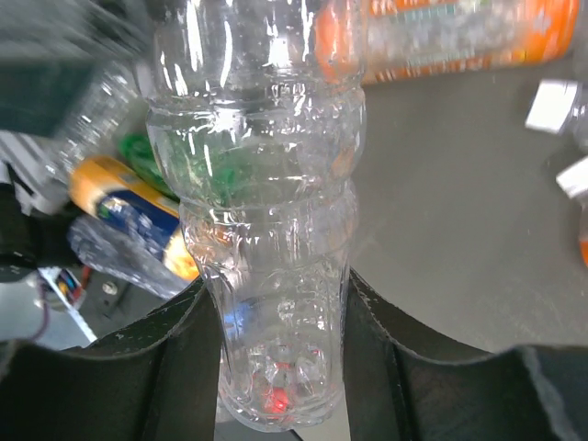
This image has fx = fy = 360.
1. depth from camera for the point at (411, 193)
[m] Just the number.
0.304
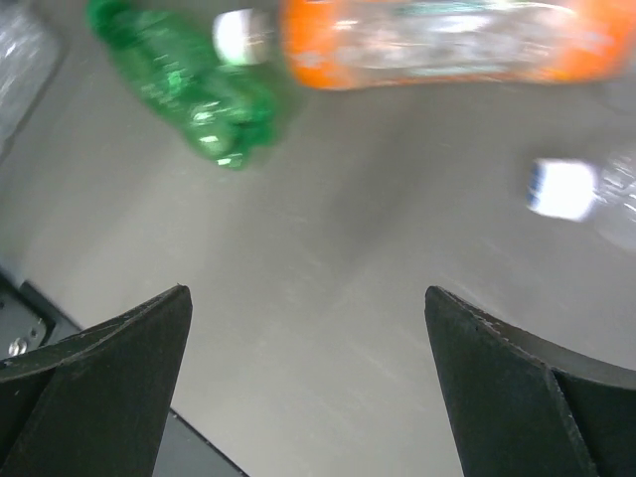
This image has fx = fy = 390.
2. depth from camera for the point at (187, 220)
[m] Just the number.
0.303
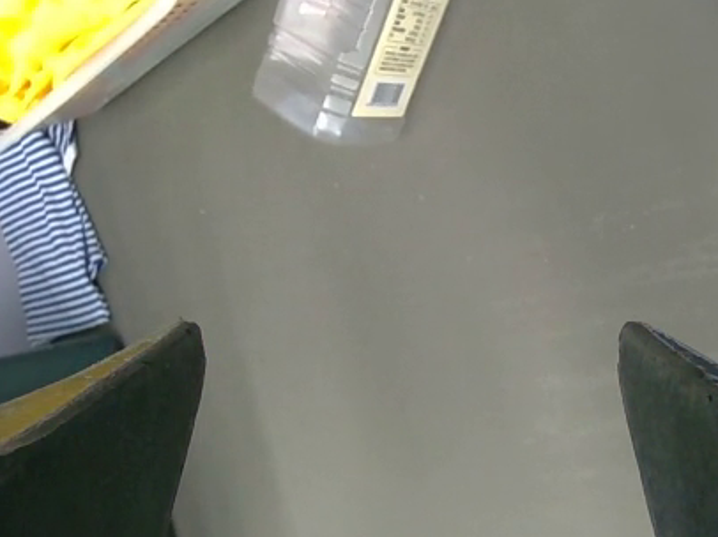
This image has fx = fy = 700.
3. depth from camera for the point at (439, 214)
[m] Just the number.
0.457
